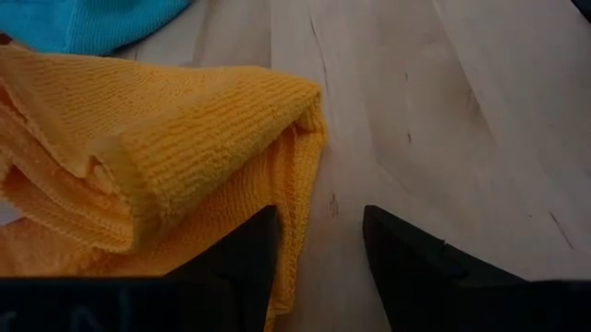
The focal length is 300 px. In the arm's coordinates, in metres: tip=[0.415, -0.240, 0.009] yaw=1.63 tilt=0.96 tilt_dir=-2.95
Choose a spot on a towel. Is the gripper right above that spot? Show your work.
Towel: at (152, 151)
Going straight down, the gripper lands at: (328, 229)
Gap right in the picture: about -0.041 m
Gap up in the picture: about 0.003 m
Picture right, in the arm's axes = (cos(yaw), sin(yaw)) = (cos(1.63), sin(1.63)) = (-0.059, 0.998)
Picture up, in the arm's axes = (-sin(yaw), cos(yaw)) = (-0.998, -0.059)
Move = gap right * picture right + gap up * picture up = -0.041 * (-0.059, 0.998) + 0.003 * (-0.998, -0.059) = (-0.001, -0.041) m
New position = tip + move = (0.415, -0.240) + (-0.001, -0.041) = (0.414, -0.281) m
Length of the move = sqrt((-0.001)^2 + (-0.041)^2) = 0.041 m
Lined up (within 0.02 m)? 0.041 >= 0.02, so no
